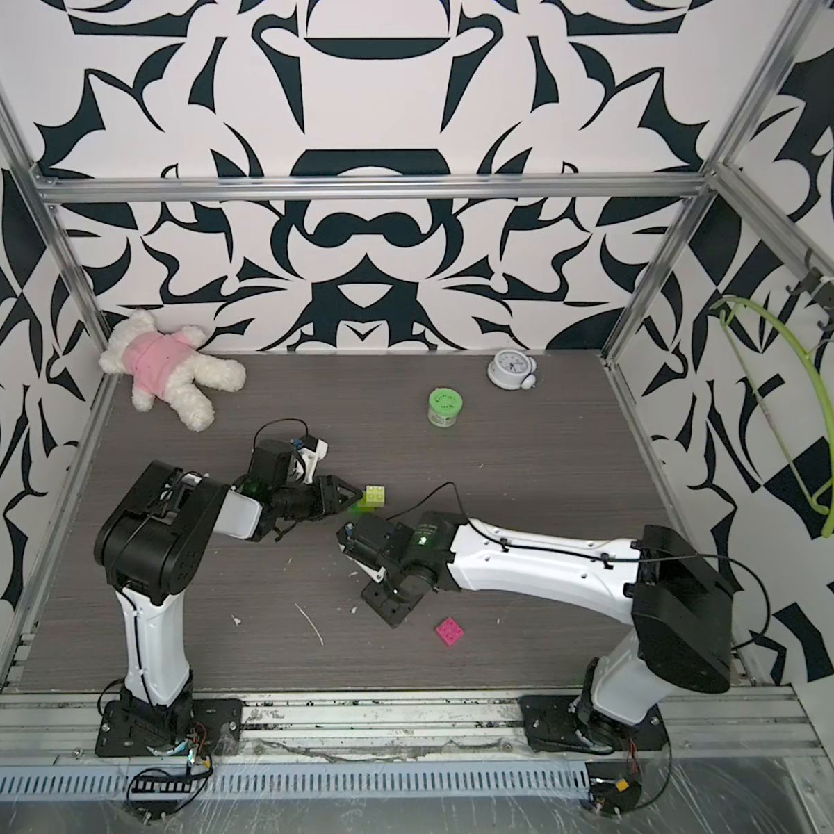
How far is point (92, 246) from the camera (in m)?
1.050
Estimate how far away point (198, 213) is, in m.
1.001
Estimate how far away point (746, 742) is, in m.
0.743
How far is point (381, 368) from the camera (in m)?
1.222
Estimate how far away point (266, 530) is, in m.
0.792
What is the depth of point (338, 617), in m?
0.860
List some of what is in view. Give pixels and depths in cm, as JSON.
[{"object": "small yellow connector box", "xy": [611, 786], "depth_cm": 71.6}, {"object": "white plush toy pink shirt", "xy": [160, 363], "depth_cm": 108.0}, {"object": "black hook rack", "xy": [830, 294], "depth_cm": 69.5}, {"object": "small white alarm clock", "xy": [513, 369], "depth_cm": 115.6}, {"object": "green lidded jar", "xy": [445, 403], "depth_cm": 108.0}, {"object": "pink lego brick", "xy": [449, 632], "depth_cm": 82.1}]
